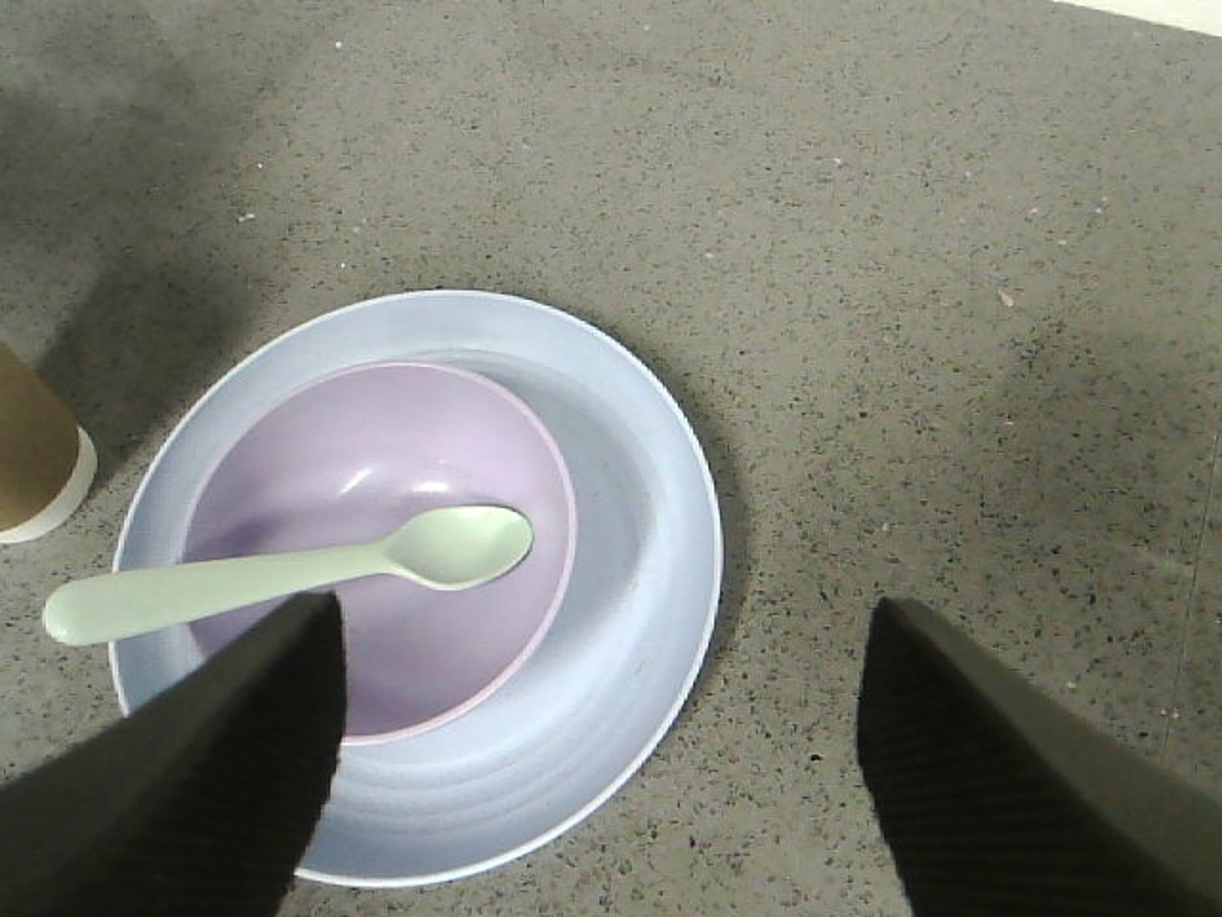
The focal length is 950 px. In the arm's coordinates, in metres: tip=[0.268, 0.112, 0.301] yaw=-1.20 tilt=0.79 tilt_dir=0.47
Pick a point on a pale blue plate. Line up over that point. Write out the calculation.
Pale blue plate: pixel (640, 476)
Where the gripper would land: (659, 780)
Error right in the image ≈ -0.006 m
Error up in the image ≈ 0.112 m
Image right, in the arm's axes = (cos(yaw), sin(yaw)) = (cos(-1.20), sin(-1.20)) = (0.362, -0.932)
Image up, in the arm's axes = (-sin(yaw), cos(yaw)) = (0.932, 0.362)
Move = error right · image right + error up · image up = -0.006 · (0.362, -0.932) + 0.112 · (0.932, 0.362) = (0.102, 0.046) m
Goal = tip + move = (0.268, 0.112) + (0.102, 0.046) = (0.370, 0.158) m
Length of the move = √(0.102² + 0.046²) = 0.112 m
Lined up before moving (within 0.02 m)? 0.112 ≥ 0.02, so no
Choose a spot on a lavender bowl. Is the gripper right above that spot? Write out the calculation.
Lavender bowl: pixel (344, 461)
Where the gripper would land: (659, 780)
Error right in the image ≈ -0.121 m
Error up in the image ≈ 0.115 m
Image right, in the arm's axes = (cos(yaw), sin(yaw)) = (cos(-1.20), sin(-1.20)) = (0.362, -0.932)
Image up, in the arm's axes = (-sin(yaw), cos(yaw)) = (0.932, 0.362)
Move = error right · image right + error up · image up = -0.121 · (0.362, -0.932) + 0.115 · (0.932, 0.362) = (0.063, 0.154) m
Goal = tip + move = (0.268, 0.112) + (0.063, 0.154) = (0.331, 0.266) m
Length of the move = √(0.063² + 0.154²) = 0.166 m
Lined up (within 0.02 m)? 0.166 ≥ 0.02, so no
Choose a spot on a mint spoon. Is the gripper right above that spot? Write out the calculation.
Mint spoon: pixel (384, 556)
Where the gripper would land: (659, 780)
Error right in the image ≈ -0.094 m
Error up in the image ≈ 0.070 m
Image right, in the arm's axes = (cos(yaw), sin(yaw)) = (cos(-1.20), sin(-1.20)) = (0.362, -0.932)
Image up, in the arm's axes = (-sin(yaw), cos(yaw)) = (0.932, 0.362)
Move = error right · image right + error up · image up = -0.094 · (0.362, -0.932) + 0.070 · (0.932, 0.362) = (0.031, 0.113) m
Goal = tip + move = (0.268, 0.112) + (0.031, 0.113) = (0.299, 0.225) m
Length of the move = √(0.031² + 0.113²) = 0.117 m
Lined up (within 0.02 m)? 0.117 ≥ 0.02, so no
